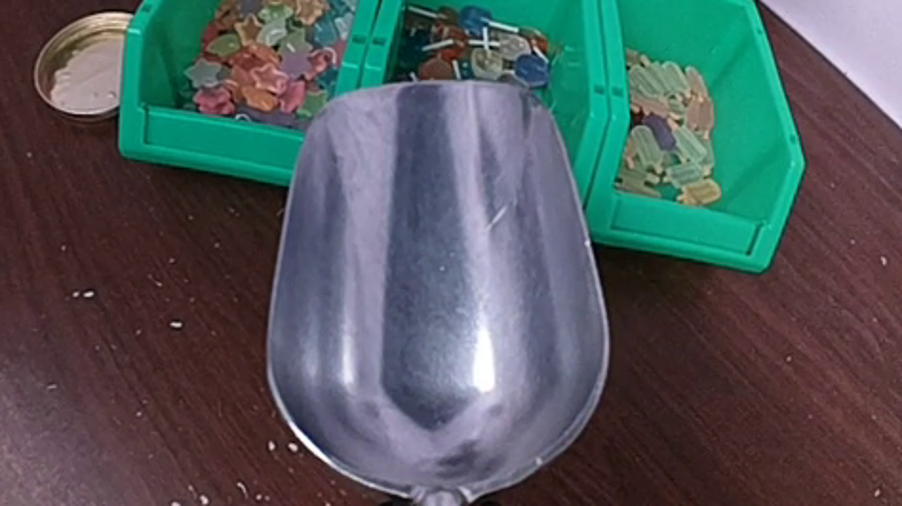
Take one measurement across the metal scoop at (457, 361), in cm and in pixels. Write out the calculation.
Actual size ≈ 5.5 cm
Edges: (269, 361), (606, 361)
Apparent size = 606 - 269 = 337 px
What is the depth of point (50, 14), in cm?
39.0
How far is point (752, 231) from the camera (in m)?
0.33
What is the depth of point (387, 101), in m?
0.15
